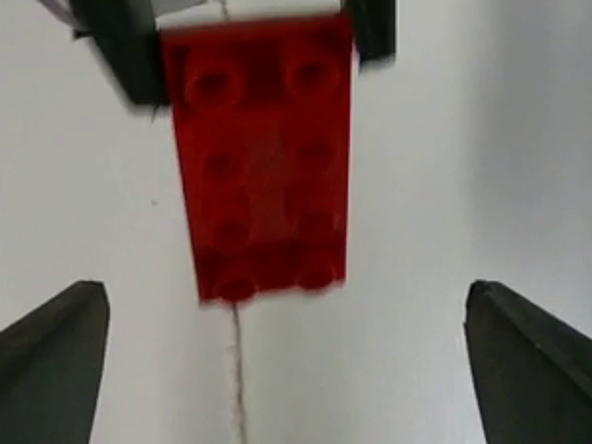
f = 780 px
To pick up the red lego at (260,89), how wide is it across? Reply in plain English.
The red lego at (260,89) has a width of 1.2 inches.
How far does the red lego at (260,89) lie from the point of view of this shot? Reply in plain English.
In camera coordinates, the red lego at (260,89) has a depth of 5.1 inches.
